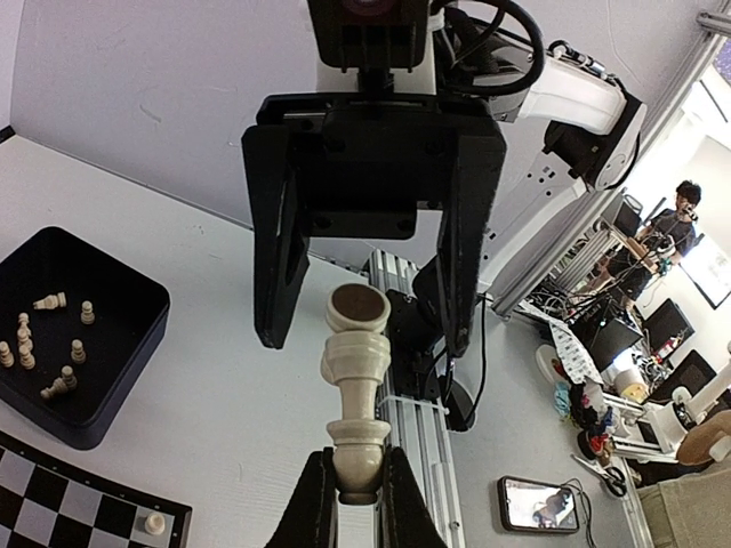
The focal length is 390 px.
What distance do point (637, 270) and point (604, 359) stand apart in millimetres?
719

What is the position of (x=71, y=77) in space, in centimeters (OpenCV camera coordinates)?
(-46.3, -31.2, 46.5)

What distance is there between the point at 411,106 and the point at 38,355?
0.404 metres

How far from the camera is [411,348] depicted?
54.8 cm

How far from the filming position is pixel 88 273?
38.1 centimetres

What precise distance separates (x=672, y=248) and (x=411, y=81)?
8.906 ft

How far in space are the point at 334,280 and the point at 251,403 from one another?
0.273 m

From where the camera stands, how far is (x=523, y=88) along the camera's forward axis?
0.212m

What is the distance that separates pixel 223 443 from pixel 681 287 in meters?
4.940

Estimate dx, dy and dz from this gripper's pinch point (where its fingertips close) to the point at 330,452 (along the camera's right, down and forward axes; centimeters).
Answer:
(-0.6, -0.8, -0.6)

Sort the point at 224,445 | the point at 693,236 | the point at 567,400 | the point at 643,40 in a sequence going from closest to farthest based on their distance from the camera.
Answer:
1. the point at 224,445
2. the point at 643,40
3. the point at 567,400
4. the point at 693,236

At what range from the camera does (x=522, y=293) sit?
74.1 centimetres

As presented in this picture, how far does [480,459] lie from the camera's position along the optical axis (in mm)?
464

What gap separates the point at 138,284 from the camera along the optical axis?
380mm

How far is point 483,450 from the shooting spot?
47.9 centimetres

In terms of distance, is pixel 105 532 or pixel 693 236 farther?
pixel 693 236

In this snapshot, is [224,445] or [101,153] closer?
[224,445]

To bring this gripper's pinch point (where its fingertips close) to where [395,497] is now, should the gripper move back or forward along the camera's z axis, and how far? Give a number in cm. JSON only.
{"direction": "back", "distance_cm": 2.4}

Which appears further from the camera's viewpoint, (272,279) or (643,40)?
(643,40)

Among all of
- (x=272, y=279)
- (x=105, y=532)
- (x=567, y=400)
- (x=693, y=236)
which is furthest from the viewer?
(x=693, y=236)

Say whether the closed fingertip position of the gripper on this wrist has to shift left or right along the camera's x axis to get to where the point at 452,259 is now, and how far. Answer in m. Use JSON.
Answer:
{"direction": "right", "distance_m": 0.033}

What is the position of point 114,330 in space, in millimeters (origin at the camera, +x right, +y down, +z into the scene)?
(-264, 68, 369)

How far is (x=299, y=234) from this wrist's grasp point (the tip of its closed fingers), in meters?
0.104

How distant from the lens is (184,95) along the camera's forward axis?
1.660ft

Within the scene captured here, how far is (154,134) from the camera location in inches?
21.18

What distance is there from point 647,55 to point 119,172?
0.930m

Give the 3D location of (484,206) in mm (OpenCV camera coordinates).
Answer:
(45, -22, 129)
